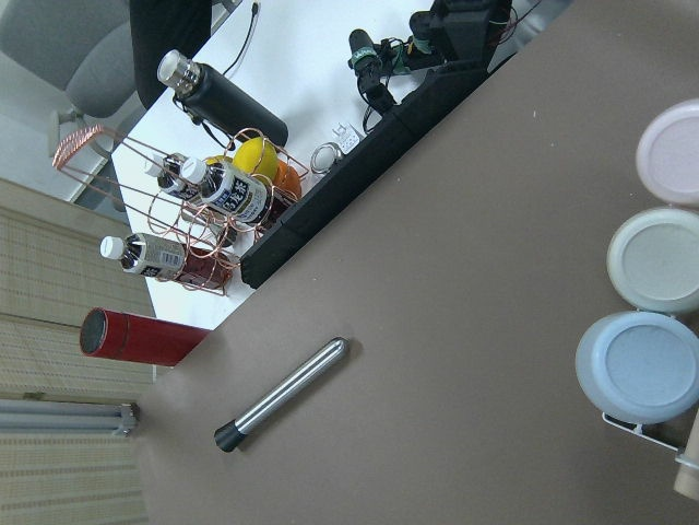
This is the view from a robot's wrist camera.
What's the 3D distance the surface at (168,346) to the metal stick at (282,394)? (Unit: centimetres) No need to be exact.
Approximately 20 cm.
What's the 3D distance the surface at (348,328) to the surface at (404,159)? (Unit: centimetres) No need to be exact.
Approximately 21 cm.
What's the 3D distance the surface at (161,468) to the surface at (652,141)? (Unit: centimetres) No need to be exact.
Approximately 79 cm.
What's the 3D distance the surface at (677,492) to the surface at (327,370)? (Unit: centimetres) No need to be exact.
Approximately 36 cm.
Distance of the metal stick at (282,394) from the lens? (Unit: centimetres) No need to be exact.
Approximately 63 cm.
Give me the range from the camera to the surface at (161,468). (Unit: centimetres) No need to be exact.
Approximately 79 cm.
